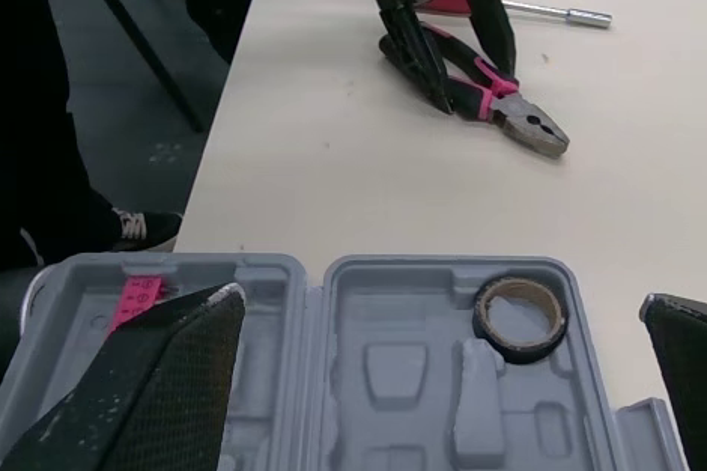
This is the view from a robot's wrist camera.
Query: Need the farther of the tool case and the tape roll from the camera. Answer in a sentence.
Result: As for the tool case and the tape roll, the farther away is the tape roll.
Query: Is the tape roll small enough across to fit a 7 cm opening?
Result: Yes
